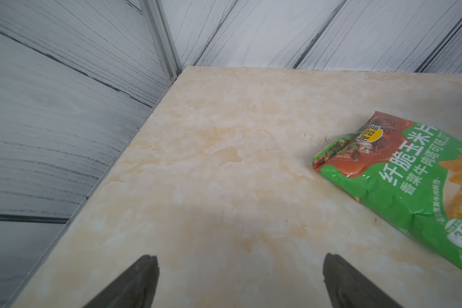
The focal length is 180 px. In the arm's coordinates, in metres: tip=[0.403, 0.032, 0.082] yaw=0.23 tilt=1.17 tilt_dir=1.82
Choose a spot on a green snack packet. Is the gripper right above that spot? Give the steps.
Green snack packet: at (399, 164)
Spot straight below the gripper: (239, 282)
Error right in the image ≈ 0.151 m
Error up in the image ≈ 0.081 m
Image right, in the arm's axes = (cos(yaw), sin(yaw)) = (cos(0.23), sin(0.23)) = (0.974, 0.228)
Image up, in the arm's axes = (-sin(yaw), cos(yaw)) = (-0.228, 0.974)
Move = error right × image right + error up × image up = 0.151 × (0.974, 0.228) + 0.081 × (-0.228, 0.974) = (0.129, 0.113) m
New position = tip + move = (0.403, 0.032) + (0.129, 0.113) = (0.532, 0.145) m
Distance to move = √(0.129² + 0.113²) = 0.171 m
Lined up (within 0.02 m)? 0.171 ≥ 0.02, so no
